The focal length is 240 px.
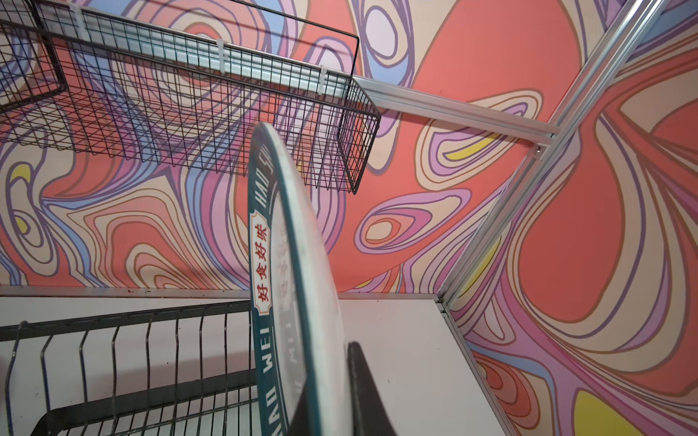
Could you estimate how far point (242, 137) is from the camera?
16.45 inches

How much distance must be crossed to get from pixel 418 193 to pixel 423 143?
10.5 cm

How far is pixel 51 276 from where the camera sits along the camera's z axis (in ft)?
1.632

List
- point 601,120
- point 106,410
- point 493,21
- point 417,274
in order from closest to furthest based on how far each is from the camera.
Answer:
point 106,410, point 493,21, point 601,120, point 417,274

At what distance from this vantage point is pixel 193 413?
37.9 centimetres

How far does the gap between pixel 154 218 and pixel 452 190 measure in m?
0.610

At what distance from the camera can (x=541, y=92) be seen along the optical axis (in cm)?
43.8

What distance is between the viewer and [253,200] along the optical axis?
0.188 meters

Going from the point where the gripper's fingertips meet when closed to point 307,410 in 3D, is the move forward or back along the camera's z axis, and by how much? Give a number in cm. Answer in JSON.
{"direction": "back", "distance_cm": 3.5}

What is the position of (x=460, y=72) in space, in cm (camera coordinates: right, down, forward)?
(21.0, -22.7, 40.6)

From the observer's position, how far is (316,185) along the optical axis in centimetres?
48.5

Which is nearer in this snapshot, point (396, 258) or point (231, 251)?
point (231, 251)

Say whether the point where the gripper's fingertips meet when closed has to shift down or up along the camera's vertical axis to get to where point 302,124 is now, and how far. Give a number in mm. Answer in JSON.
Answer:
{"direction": "up", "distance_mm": 200}

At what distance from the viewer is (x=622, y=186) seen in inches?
14.82

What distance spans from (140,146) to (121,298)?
307 millimetres

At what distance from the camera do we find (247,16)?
33.4 centimetres

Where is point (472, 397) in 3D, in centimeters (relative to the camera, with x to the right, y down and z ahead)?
(28.0, 34.1, 49.4)

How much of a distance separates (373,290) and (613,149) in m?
0.529

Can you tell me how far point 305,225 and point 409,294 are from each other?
0.668 meters

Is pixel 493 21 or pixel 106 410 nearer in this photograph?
pixel 106 410

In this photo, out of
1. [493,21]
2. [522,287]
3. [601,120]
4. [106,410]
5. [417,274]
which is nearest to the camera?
[106,410]

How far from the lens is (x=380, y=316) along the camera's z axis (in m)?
0.598

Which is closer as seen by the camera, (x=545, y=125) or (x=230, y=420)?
(x=230, y=420)

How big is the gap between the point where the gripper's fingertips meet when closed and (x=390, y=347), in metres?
0.514

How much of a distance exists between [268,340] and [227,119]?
1.112ft

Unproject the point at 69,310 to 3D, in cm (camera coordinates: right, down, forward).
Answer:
(-50.1, 16.5, 46.2)

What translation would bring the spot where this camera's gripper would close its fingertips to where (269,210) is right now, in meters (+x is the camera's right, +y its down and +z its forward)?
(-0.044, -0.055, 0.076)
